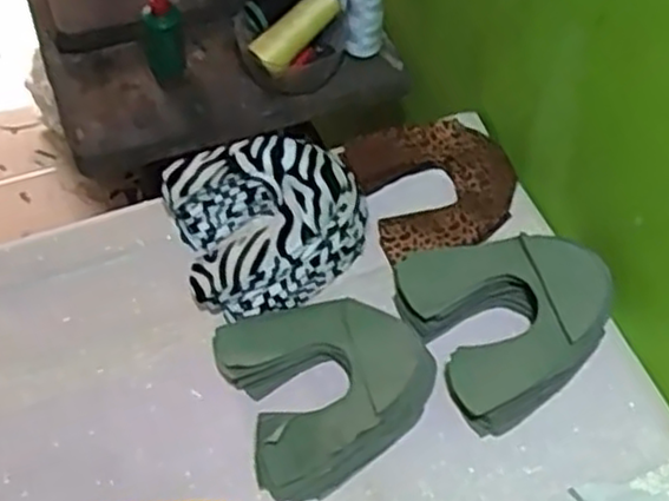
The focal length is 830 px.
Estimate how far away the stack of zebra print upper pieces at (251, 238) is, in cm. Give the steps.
Edges: (185, 246), (361, 191)
True span ≈ 17.4 cm
Span in pixels = √((361 − 185)² + (246 − 191)²) = 184 px
Depth = focal length × true span / span in pixels = 830 × 17.4 / 184 = 78.5 cm
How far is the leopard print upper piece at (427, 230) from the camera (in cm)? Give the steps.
Edges: (378, 224), (517, 178)
True span ≈ 14.7 cm
Span in pixels = √((517 − 378)² + (224 − 178)²) = 146 px
Depth = focal length × true span / span in pixels = 830 × 14.7 / 146 = 83.6 cm
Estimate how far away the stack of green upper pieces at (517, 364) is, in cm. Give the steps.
Edges: (395, 303), (612, 303)
True span ≈ 19.4 cm
Span in pixels = 612 − 395 = 217 px
Depth = focal length × true span / span in pixels = 830 × 19.4 / 217 = 74.2 cm
